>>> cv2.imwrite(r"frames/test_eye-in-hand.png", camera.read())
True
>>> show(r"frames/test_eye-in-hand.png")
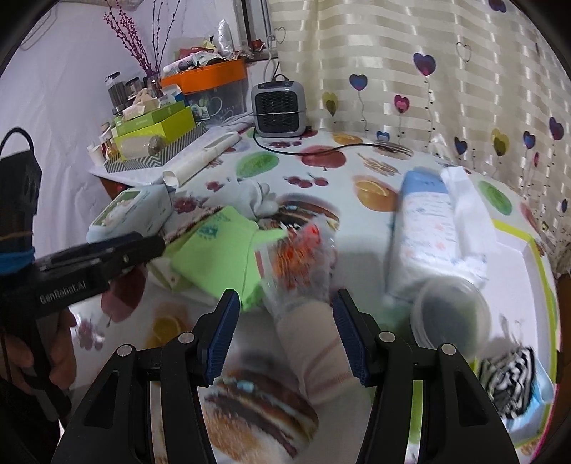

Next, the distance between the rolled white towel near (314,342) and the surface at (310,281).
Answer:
4.5cm
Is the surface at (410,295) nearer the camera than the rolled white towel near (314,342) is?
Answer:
nope
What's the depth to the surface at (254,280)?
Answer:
16.4cm
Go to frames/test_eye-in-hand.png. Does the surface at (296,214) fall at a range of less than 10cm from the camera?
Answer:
nope
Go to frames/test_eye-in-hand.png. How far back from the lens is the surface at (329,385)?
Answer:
10.7cm
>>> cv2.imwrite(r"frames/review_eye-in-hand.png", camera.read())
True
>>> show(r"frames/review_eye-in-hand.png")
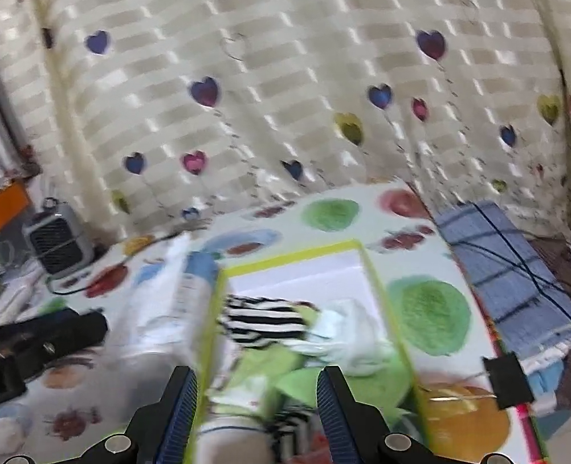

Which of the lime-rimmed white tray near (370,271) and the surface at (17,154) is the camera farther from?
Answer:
the surface at (17,154)
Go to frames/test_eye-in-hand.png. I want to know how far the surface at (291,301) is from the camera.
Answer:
14.4cm
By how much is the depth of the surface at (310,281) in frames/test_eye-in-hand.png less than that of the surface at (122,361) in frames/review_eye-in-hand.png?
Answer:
9.0cm
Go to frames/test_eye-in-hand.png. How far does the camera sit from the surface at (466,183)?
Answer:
16.6cm
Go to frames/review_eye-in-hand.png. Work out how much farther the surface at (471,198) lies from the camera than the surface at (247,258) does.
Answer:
25.2cm
